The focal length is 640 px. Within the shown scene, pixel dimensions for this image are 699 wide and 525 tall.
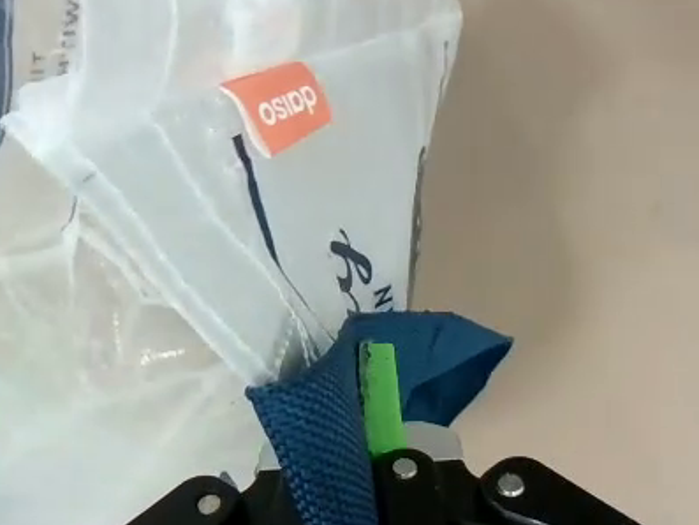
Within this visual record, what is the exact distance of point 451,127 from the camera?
352 mm

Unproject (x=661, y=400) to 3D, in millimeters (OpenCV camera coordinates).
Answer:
(215, 95, 398)

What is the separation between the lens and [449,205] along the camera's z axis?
36.8cm

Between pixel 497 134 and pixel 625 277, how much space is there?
121 mm

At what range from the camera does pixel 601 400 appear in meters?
0.40

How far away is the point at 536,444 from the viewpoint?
42.0cm

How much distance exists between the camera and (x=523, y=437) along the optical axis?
16.52 inches

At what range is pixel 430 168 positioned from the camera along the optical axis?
0.36m

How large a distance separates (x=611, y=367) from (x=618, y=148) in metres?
0.14

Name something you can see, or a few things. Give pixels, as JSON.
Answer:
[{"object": "small orange tag", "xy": [279, 104]}]

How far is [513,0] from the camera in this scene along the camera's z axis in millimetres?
323

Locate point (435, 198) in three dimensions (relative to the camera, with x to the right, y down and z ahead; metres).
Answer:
(0.050, -0.037, 0.368)

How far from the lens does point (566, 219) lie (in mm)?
363

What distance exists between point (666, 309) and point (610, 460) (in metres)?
0.12

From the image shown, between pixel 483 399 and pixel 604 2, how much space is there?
257 millimetres
